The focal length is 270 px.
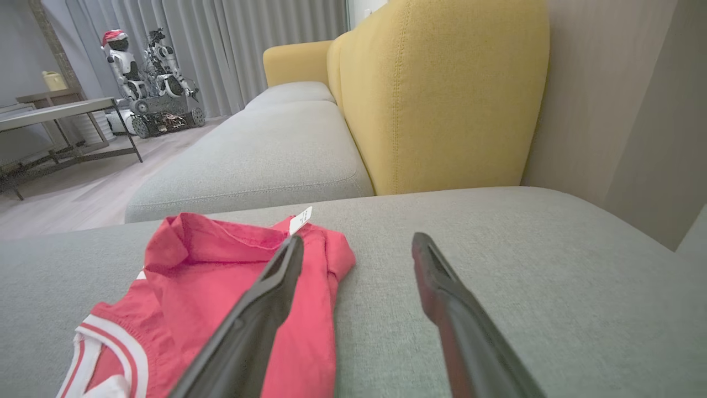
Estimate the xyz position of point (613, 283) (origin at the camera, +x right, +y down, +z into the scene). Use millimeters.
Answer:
(238, 57, 239)

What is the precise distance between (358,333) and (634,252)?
12.12 inches

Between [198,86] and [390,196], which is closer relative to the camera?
[390,196]

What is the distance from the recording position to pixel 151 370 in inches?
7.44

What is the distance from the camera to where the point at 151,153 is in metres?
2.19

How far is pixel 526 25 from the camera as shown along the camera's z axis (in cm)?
42.5

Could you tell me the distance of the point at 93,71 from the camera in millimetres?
2998

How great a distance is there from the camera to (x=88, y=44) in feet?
9.38

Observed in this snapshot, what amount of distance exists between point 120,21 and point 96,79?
0.74 meters

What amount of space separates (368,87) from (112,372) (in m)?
0.62

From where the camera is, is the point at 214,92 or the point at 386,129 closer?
the point at 386,129

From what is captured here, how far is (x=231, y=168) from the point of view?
24.51 inches

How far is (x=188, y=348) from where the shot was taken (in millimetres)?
184

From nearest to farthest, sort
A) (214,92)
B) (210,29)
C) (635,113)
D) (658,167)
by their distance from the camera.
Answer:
(635,113), (658,167), (210,29), (214,92)

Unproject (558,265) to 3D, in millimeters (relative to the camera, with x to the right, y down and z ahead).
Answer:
(201, 43, 262)

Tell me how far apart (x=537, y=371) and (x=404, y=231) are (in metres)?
0.18

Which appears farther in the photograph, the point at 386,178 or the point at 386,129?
the point at 386,178

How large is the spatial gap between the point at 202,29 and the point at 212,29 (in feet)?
0.34

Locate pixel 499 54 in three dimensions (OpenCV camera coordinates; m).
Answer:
(0.238, -0.274, 0.437)

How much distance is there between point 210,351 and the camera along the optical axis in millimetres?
61

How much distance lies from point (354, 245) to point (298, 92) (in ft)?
5.97

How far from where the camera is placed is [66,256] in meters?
0.34

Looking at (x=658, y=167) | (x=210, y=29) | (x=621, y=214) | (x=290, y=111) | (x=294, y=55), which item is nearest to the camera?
(x=658, y=167)
